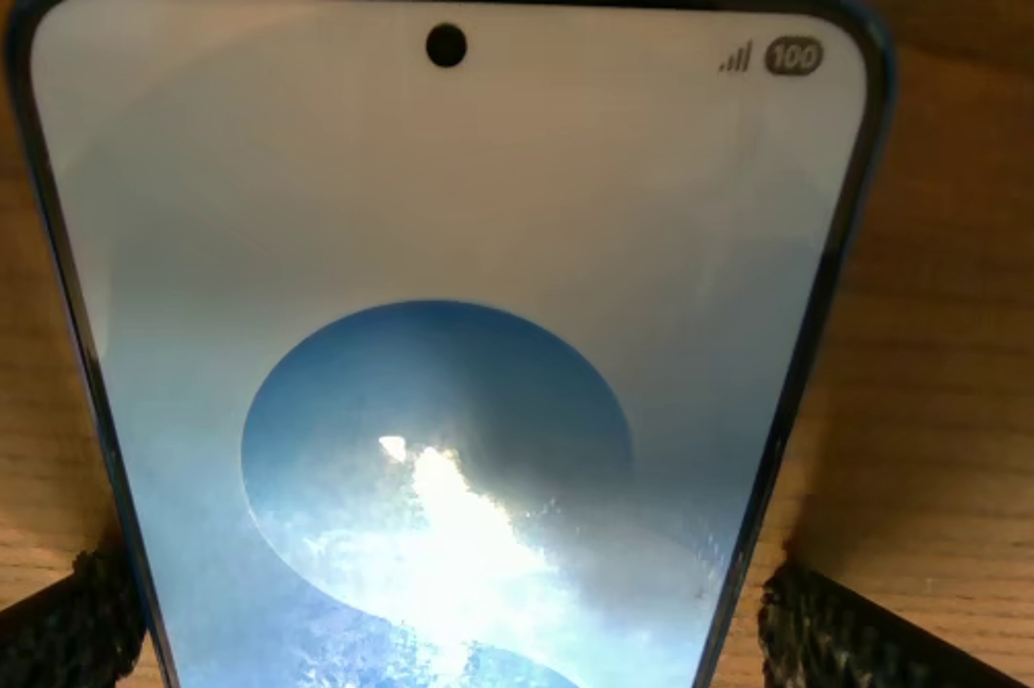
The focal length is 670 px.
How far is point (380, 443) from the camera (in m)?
0.07
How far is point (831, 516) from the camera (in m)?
0.09
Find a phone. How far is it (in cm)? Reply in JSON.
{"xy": [452, 227], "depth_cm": 6.2}
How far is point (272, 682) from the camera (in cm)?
9.2
